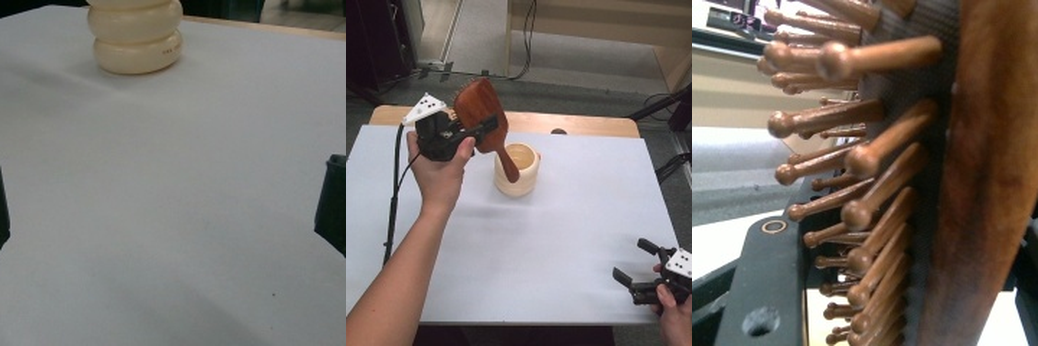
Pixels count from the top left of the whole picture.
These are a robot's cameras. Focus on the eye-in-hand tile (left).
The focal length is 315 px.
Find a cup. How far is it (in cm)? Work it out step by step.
Position in the image: (136, 36)
Edges: (94, 37), (180, 37)
Span in the image = 180 − 94 = 86 px
Physical span ≈ 9.2 cm
Depth = focal length × physical span ÷ span in the image = 315 × 9.2 ÷ 86 = 33.7 cm
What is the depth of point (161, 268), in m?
0.150
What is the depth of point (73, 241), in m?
0.169
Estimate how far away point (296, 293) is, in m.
0.134
